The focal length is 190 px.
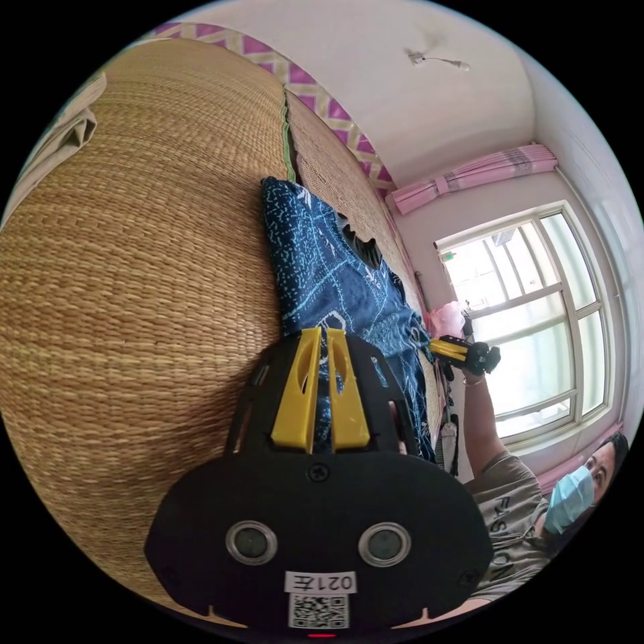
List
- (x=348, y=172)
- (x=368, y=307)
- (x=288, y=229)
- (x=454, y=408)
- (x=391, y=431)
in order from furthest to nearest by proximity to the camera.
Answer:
1. (x=454, y=408)
2. (x=348, y=172)
3. (x=368, y=307)
4. (x=288, y=229)
5. (x=391, y=431)

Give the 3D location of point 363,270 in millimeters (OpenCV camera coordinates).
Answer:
(78, -112, 360)

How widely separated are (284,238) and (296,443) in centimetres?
15.9

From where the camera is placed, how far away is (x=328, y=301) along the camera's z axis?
0.711ft

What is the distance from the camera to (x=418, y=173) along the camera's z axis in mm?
1411

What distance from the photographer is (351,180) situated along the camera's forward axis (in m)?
0.68

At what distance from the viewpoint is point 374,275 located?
0.41 m

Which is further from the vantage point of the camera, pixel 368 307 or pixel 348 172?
pixel 348 172

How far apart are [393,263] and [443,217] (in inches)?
51.85

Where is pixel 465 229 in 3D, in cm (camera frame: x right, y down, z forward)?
(128.6, -88.4, 129.8)

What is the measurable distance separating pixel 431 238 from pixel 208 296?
1929 mm

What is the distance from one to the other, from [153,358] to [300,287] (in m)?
0.13

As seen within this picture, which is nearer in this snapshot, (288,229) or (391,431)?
(391,431)

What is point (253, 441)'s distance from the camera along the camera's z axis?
6.0 cm

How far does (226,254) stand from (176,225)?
42mm

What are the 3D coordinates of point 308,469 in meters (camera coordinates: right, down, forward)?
(-0.005, 0.042, 0.048)

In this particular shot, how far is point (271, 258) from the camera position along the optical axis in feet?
0.53

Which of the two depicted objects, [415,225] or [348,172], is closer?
[348,172]

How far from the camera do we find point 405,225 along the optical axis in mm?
1617

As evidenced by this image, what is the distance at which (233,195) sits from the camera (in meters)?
0.13

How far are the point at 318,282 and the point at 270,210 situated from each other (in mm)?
90

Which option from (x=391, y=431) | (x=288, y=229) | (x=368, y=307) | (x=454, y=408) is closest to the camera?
(x=391, y=431)

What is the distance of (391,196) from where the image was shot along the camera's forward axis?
1.68 metres
